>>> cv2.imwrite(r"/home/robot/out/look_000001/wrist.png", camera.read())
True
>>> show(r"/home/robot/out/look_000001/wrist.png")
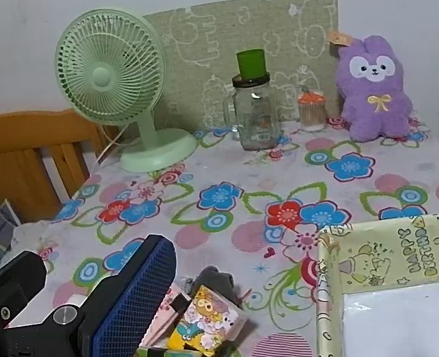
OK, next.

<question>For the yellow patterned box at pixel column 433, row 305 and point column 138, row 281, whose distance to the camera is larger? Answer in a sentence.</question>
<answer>Of the yellow patterned box at pixel column 433, row 305 and point column 138, row 281, the more distant from the viewpoint is the yellow patterned box at pixel column 433, row 305.</answer>
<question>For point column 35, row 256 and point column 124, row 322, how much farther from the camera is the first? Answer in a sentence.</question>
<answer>Point column 35, row 256 sits deeper in the scene than point column 124, row 322, by 6.2 cm.</answer>
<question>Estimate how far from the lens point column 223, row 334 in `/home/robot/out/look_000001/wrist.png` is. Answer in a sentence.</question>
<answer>Point column 223, row 334 in `/home/robot/out/look_000001/wrist.png` is at a depth of 29.8 cm.</answer>
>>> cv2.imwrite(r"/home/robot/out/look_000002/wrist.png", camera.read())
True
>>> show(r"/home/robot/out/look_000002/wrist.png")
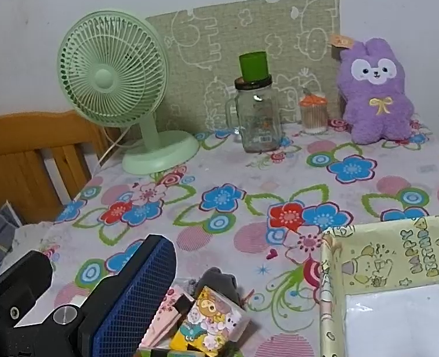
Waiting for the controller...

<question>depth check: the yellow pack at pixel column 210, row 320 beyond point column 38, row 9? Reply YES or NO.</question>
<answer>NO</answer>
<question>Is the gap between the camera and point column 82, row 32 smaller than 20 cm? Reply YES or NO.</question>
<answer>NO</answer>
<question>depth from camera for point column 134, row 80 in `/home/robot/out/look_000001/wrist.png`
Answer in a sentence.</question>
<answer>Along the camera's viewing axis, point column 134, row 80 in `/home/robot/out/look_000001/wrist.png` is 58.5 cm out.</answer>
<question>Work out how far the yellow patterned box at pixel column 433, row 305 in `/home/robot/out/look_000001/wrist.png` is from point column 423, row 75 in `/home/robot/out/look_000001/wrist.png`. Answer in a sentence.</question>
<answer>From the yellow patterned box at pixel column 433, row 305 in `/home/robot/out/look_000001/wrist.png` to point column 423, row 75 in `/home/robot/out/look_000001/wrist.png` it is 57.7 cm.</answer>
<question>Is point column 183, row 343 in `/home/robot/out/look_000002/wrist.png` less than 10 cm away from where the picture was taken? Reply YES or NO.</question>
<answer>NO</answer>
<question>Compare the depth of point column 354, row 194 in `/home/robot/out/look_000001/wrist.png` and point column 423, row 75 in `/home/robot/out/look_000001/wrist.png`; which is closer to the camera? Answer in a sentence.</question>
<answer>Looking at point column 354, row 194 in `/home/robot/out/look_000001/wrist.png` and point column 423, row 75 in `/home/robot/out/look_000001/wrist.png`, what sits nearer the lens is point column 354, row 194 in `/home/robot/out/look_000001/wrist.png`.</answer>
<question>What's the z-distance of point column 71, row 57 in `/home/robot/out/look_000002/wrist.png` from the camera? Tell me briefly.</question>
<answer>The depth of point column 71, row 57 in `/home/robot/out/look_000002/wrist.png` is 57.6 cm.</answer>
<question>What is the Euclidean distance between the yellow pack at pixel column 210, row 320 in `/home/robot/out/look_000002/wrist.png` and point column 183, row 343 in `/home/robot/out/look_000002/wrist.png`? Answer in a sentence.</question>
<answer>In the real scene, the yellow pack at pixel column 210, row 320 in `/home/robot/out/look_000002/wrist.png` and point column 183, row 343 in `/home/robot/out/look_000002/wrist.png` are separated by 3.7 cm, point to point.</answer>
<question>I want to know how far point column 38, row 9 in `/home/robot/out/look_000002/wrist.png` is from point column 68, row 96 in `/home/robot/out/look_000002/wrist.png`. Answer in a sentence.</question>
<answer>Taking depth into account, point column 38, row 9 in `/home/robot/out/look_000002/wrist.png` and point column 68, row 96 in `/home/robot/out/look_000002/wrist.png` are 35.9 cm apart.</answer>
